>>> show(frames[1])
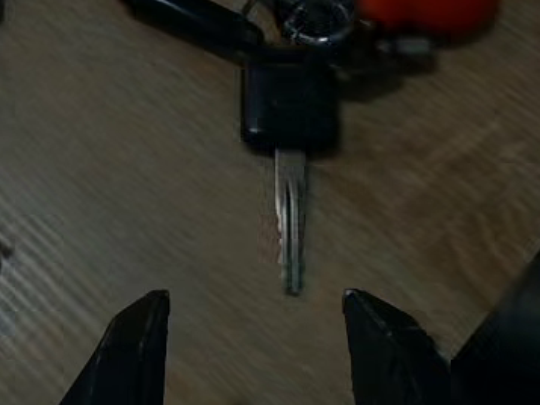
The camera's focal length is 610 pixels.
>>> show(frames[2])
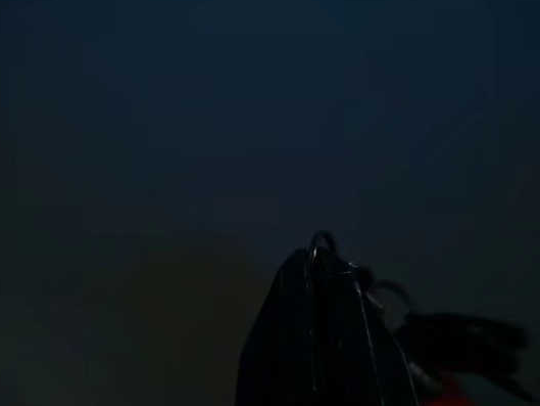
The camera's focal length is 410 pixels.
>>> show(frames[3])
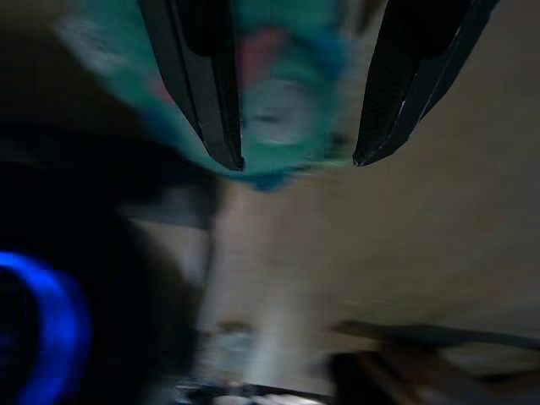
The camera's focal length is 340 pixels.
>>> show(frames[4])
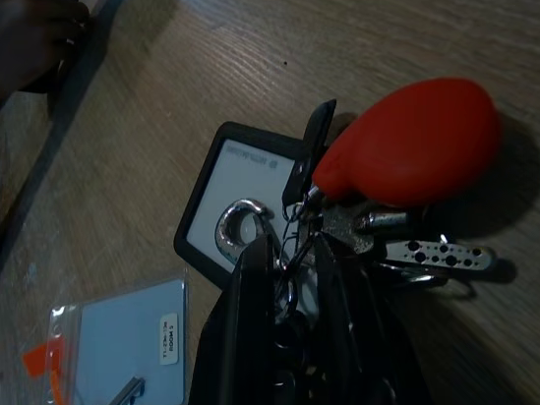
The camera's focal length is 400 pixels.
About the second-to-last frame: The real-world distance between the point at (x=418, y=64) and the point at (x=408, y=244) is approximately 19.7 centimetres.
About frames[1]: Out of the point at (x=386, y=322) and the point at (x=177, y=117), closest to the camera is the point at (x=386, y=322).
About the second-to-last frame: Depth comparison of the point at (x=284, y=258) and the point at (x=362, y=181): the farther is the point at (x=284, y=258).
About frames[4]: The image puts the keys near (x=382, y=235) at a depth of 10.8 centimetres.
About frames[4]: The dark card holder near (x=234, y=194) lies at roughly 16.5 centimetres from the camera.
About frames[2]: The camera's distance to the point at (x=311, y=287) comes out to 8.8 centimetres.
